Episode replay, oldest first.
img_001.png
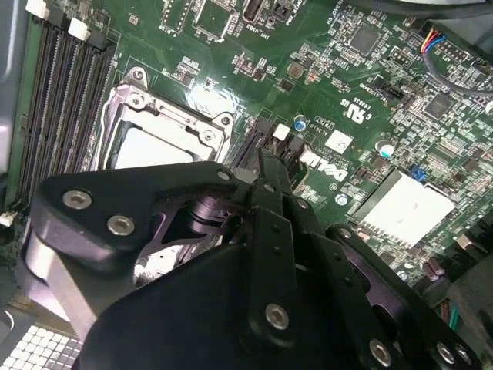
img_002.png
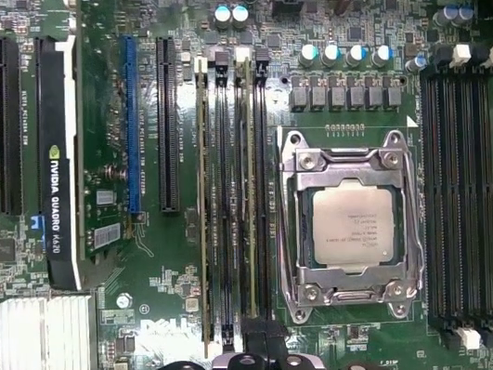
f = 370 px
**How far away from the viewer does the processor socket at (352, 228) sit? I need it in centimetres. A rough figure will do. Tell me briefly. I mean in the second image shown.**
The estimated depth of the processor socket at (352, 228) from the camera is 19 centimeters.

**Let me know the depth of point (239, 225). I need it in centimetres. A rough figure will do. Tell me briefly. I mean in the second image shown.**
From where the picture was taken, point (239, 225) is about 19 centimeters away.

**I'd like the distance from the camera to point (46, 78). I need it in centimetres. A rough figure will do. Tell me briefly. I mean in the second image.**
The z-distance from the camera to point (46, 78) is 12 centimeters.

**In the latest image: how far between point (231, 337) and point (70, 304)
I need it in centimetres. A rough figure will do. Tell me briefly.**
From point (231, 337) to point (70, 304) it is 8 centimeters.

